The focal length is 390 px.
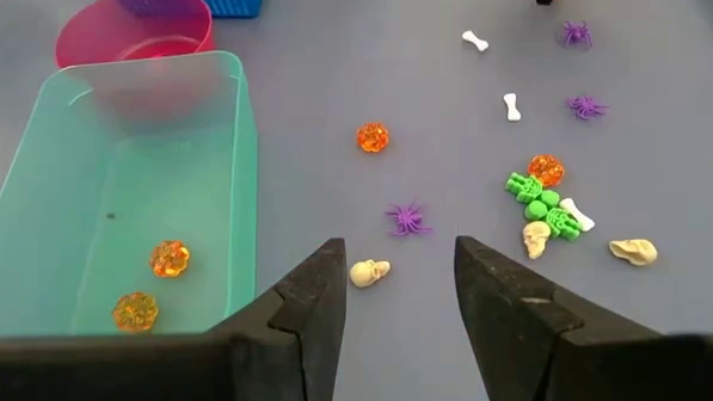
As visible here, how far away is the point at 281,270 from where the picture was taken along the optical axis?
0.25 m

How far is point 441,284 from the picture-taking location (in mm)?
241

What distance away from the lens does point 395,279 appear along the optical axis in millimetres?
244

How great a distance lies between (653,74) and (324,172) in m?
0.29

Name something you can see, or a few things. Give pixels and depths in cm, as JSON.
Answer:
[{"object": "teal bin", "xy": [112, 125], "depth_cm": 29.3}]

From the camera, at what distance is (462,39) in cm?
34.8

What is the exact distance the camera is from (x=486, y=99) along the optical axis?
1.022 ft

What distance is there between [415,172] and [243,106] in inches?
4.95

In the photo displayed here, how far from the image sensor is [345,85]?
0.33 meters

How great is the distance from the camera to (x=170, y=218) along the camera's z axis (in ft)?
0.89

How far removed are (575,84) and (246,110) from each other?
0.26m

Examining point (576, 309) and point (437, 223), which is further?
point (437, 223)

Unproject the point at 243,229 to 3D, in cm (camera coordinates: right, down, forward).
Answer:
(-6.6, 1.7, 22.7)

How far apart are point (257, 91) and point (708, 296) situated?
346mm

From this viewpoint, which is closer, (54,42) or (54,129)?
(54,129)

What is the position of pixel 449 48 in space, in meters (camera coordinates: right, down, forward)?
(0.083, -0.136, 0.342)

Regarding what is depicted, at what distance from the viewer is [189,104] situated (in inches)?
11.33

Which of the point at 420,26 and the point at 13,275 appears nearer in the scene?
the point at 13,275
